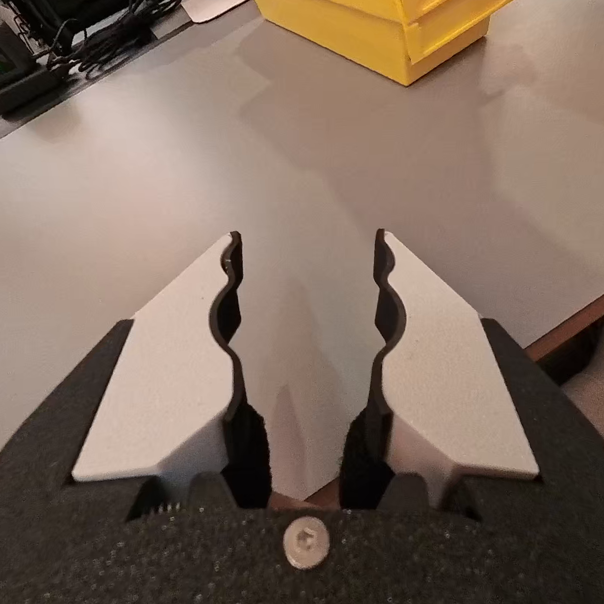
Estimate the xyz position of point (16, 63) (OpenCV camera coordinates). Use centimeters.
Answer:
(-38.6, -32.8, 51.1)

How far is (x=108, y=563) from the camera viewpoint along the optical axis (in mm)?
51

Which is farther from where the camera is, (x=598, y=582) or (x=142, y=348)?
(x=142, y=348)

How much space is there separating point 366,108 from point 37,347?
291 millimetres

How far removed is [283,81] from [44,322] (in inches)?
11.16

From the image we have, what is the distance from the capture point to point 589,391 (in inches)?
7.82

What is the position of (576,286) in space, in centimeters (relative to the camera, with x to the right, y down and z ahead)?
(12.3, -0.8, 16.8)

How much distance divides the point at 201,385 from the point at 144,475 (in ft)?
0.061

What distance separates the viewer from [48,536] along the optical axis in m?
0.057

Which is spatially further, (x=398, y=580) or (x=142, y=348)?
(x=142, y=348)

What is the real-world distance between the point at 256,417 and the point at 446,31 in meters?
0.271

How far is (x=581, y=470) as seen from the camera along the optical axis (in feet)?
0.206

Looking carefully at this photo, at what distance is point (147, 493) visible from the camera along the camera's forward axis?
0.063 meters

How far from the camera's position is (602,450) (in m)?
0.065

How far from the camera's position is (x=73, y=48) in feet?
1.819

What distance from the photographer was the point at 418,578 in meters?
0.049

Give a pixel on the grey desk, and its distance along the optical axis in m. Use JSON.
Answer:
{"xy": [163, 175], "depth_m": 0.329}
